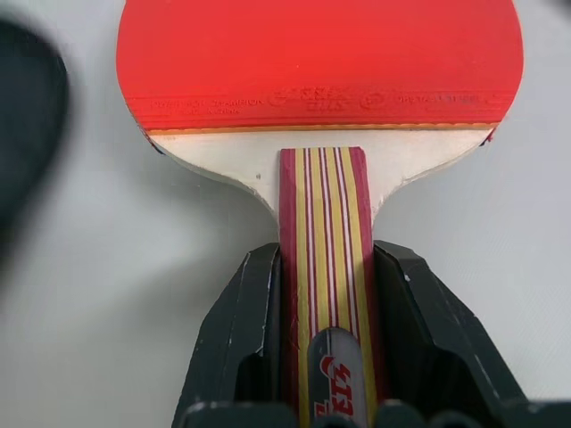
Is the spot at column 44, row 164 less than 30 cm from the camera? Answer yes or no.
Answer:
yes
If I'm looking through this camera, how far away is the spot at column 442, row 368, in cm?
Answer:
about 6.0 cm
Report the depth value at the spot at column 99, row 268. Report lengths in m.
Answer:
about 0.121 m
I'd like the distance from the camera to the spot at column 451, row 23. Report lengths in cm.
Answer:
about 11.6 cm
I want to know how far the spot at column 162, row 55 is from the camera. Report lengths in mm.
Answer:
about 110 mm
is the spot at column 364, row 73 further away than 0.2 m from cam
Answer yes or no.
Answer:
no
